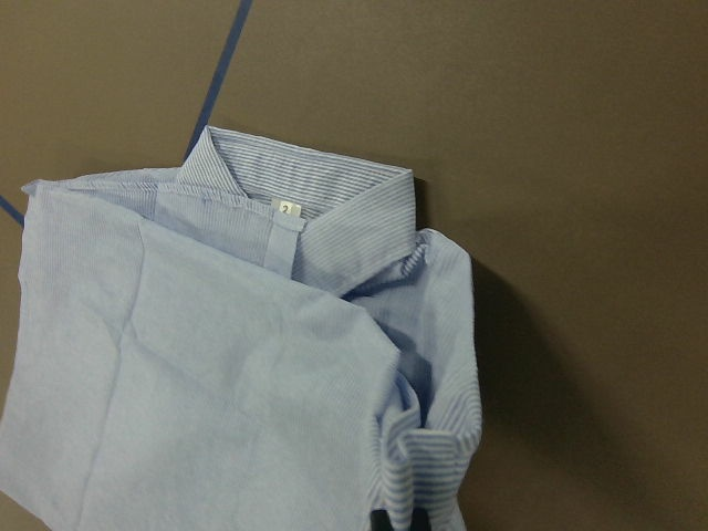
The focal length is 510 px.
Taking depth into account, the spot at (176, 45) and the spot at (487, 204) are 261mm apart.
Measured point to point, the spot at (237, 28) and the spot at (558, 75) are 214mm apart.
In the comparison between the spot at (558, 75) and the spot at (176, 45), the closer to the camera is the spot at (558, 75).
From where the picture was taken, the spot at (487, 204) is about 273mm away.
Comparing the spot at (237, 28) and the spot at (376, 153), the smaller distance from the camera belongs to the spot at (376, 153).
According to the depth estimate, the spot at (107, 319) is 377mm from the camera.
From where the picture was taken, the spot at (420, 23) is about 287mm away.
